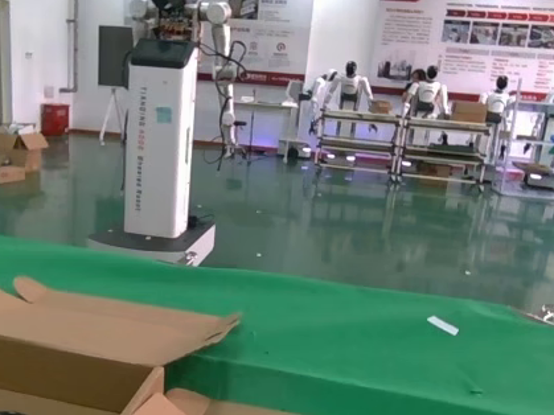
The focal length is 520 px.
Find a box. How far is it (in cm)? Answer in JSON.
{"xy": [467, 111], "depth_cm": 577.8}
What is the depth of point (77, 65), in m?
6.891
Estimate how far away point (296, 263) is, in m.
3.242
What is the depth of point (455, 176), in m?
5.925
